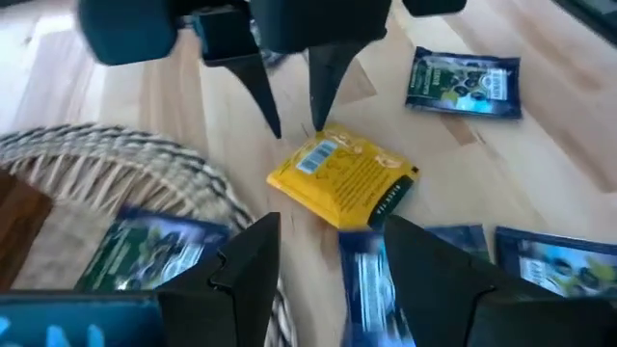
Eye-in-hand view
The distance from the camera to the yellow tea packet comes out to 7.3 inches.
The yellow tea packet measures 2.7 inches across.
